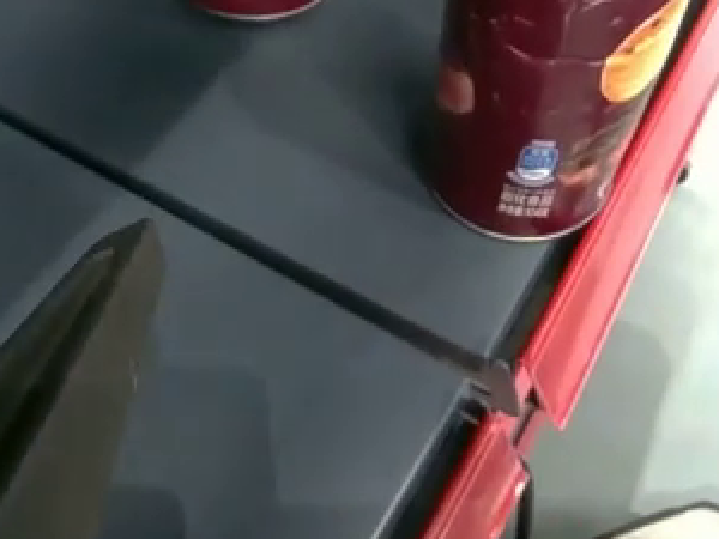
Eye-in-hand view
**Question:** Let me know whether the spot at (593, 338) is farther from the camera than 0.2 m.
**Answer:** yes

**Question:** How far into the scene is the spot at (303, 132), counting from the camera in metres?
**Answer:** 0.288 m

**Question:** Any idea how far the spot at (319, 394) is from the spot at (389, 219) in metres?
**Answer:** 0.066 m

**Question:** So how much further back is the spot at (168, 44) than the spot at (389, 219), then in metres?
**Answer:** 0.042 m

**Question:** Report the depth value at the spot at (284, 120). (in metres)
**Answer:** 0.291 m

